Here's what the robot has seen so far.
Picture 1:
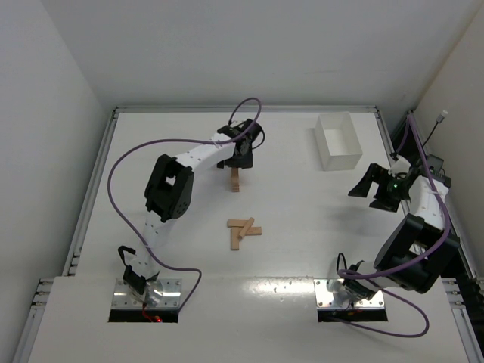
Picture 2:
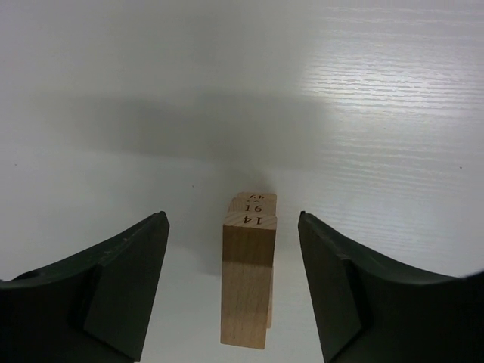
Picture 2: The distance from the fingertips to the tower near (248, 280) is 31 mm.
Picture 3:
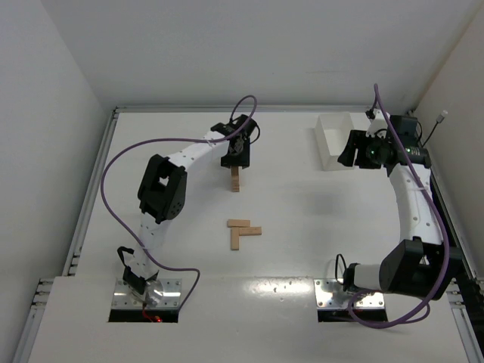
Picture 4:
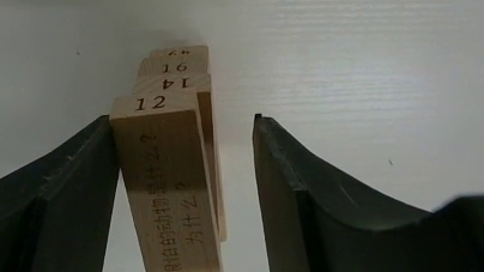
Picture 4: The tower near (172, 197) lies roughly 23 mm from the fingertips.
